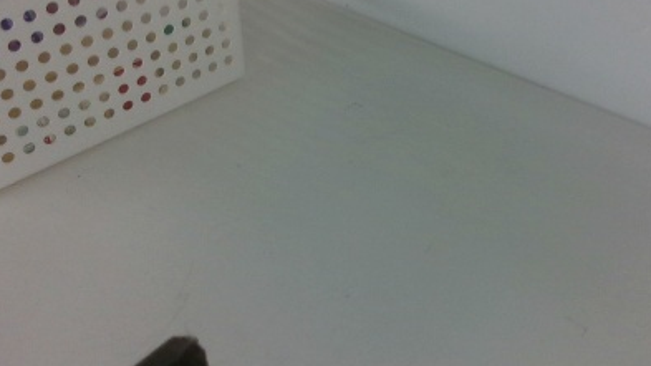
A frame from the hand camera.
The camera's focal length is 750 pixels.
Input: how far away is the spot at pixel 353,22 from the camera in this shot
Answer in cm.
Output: Roughly 73.9 cm from the viewpoint.
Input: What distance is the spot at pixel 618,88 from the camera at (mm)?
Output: Maybe 578 mm.
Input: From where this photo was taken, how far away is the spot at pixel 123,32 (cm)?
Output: About 54.2 cm.
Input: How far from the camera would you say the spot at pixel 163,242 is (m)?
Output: 0.530 m from the camera.
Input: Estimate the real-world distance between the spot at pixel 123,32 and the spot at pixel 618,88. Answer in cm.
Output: Around 37.5 cm.
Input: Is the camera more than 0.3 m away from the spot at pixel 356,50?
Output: yep
